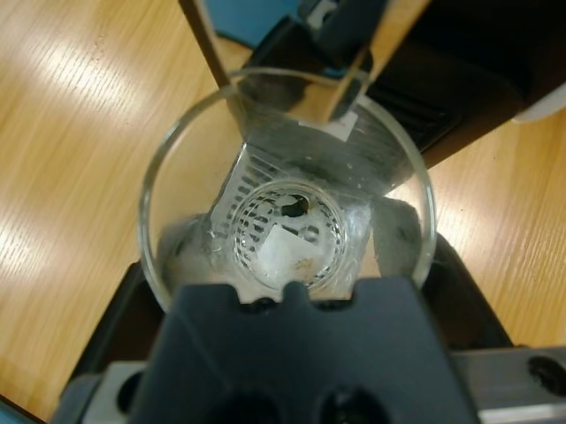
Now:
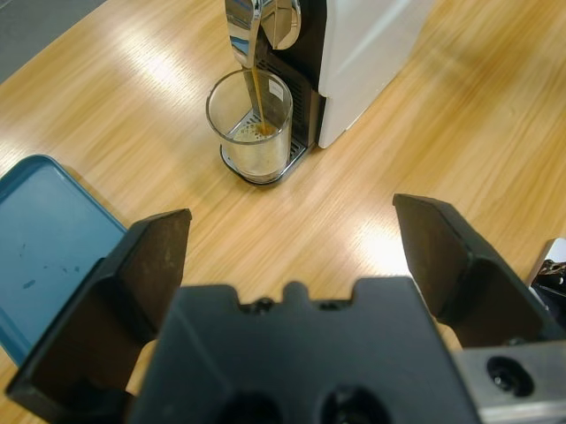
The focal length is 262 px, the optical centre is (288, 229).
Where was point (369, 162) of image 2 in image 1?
[477, 181]
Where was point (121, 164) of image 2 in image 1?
[32, 320]
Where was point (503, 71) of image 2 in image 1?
out of view
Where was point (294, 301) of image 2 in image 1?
on the gripper
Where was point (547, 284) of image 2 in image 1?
out of view
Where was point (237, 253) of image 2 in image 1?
out of view
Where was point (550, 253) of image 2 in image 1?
out of view
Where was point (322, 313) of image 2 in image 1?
on the gripper
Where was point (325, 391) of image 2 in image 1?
on the gripper
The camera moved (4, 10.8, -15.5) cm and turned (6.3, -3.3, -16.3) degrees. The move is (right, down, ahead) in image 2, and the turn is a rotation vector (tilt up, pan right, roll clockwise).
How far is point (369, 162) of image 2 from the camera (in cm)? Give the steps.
In image 1: (477, 181)
Lens distortion: small
Without the rotation = (477, 181) rotated by (-6.3, 3.3, 16.3) degrees = (502, 268)
Shift in x = 502 - 369 = 133 px
Pixels from centre = 502 - 288 = 214 px
Depth = (focal length * move right - pixels from centre * move ahead) / shift = (262 * 4 - 214 * (-15.5)) / 133 = (1048 - (-3317)) / 133 = 4365 / 133 = 32.8 cm
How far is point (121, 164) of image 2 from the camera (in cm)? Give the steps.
In image 1: (32, 320)
Lens distortion: too large to triangulate
Depth: about 32.2 cm
